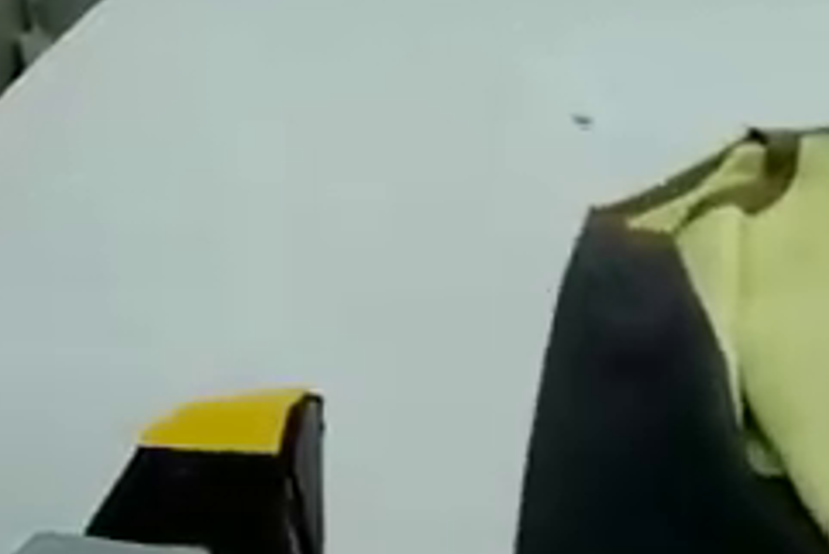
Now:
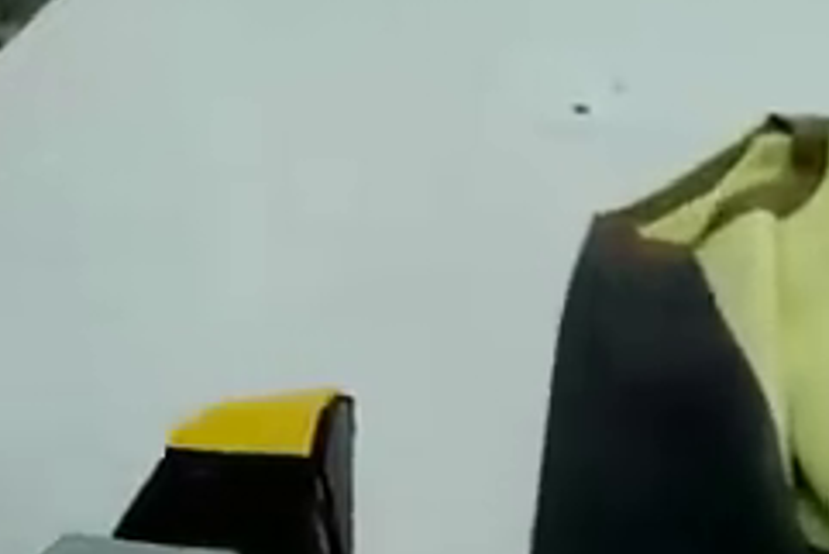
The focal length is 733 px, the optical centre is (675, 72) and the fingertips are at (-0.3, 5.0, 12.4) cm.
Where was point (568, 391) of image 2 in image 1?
[562, 359]
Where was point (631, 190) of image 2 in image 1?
[625, 190]
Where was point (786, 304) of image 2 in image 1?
[747, 289]
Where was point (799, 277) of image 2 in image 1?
[761, 265]
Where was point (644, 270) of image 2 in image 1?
[631, 258]
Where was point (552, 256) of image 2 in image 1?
[552, 247]
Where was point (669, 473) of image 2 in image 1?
[645, 447]
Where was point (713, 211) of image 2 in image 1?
[691, 206]
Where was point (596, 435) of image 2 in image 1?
[582, 409]
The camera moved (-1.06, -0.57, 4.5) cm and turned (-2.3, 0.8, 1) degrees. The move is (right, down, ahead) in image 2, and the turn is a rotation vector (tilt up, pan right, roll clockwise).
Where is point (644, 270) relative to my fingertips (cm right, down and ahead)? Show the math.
Same point in image 1: (631, 258)
Lens distortion: small
With the camera's turn undone = (631, 258) rotated by (2.3, -0.8, -1) degrees = (624, 228)
Parallax in y = 228 - 270 = -42 px
Pixels from centre = 228 - 72 = 156 px
Depth = (focal length × move down - pixels from centre × move ahead) / parallax = (733 × (-0.57) - 156 × 4.5) / (-42) = (-417.81 - 702) / (-42) = -1119.81 / (-42) = 26.7 cm
Right of the camera ≈ -1.1 cm
Down from the camera ≈ 7.4 cm
From the fingertips = (right, down, depth) - fingertips = (-1.1, 7.4, 26.7) - (-0.3, 5.0, 12.4) = (-0.8, 2.4, 14.3) cm
Between the fingers? no
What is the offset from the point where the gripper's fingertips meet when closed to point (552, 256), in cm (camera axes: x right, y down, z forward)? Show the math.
Same point in image 1: (552, 247)
Lens distortion: small
With the camera's turn undone = (552, 247) rotated by (2.3, -0.8, -1) degrees = (545, 219)
Parallax in y = 219 - 256 = -37 px
Pixels from centre = 219 - 72 = 147 px
Depth = (focal length × move down - pixels from centre × move ahead) / parallax = (733 × (-0.57) - 147 × 4.5) / (-37) = (-417.81 - 661.5) / (-37) = -1079.31 / (-37) = 29.2 cm
Right of the camera ≈ -5.1 cm
Down from the camera ≈ 7.6 cm
From the fingertips = (right, down, depth) - fingertips = (-5.1, 7.6, 29.2) - (-0.3, 5.0, 12.4) = (-4.8, 2.6, 16.8) cm
Between the fingers? no
